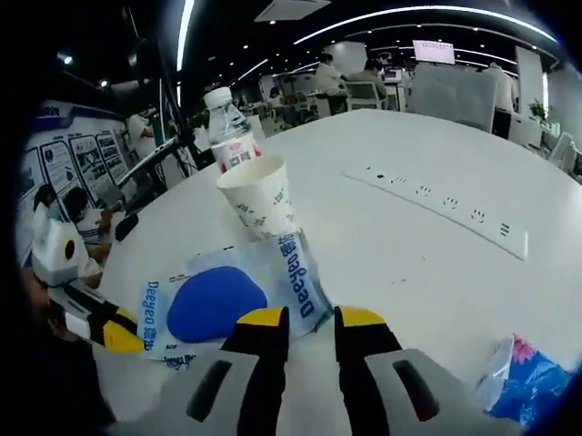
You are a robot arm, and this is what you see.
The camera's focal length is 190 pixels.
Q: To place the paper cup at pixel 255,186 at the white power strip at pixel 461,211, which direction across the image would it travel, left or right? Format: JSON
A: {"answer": "right"}
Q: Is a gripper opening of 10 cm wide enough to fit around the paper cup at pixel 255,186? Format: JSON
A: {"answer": true}
